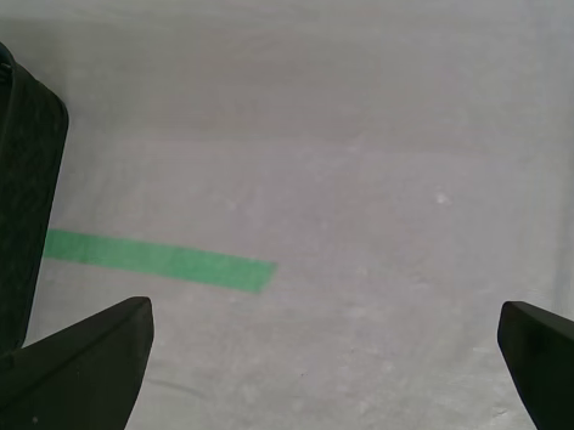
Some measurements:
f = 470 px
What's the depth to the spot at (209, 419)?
27.0cm
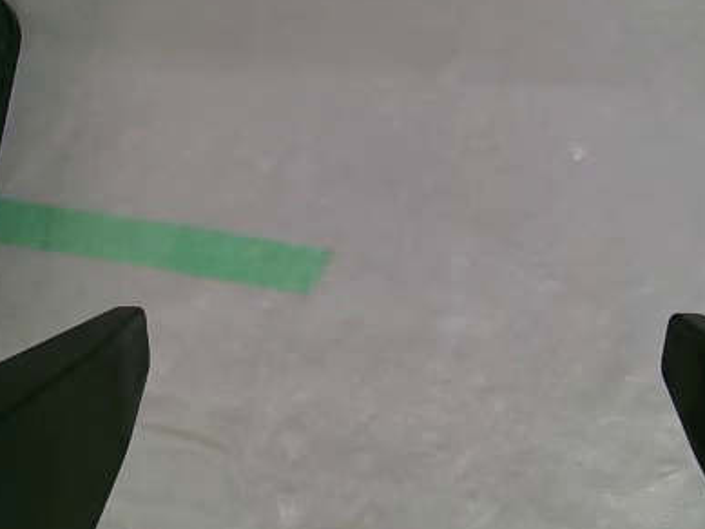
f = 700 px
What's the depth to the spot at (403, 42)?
27.5cm
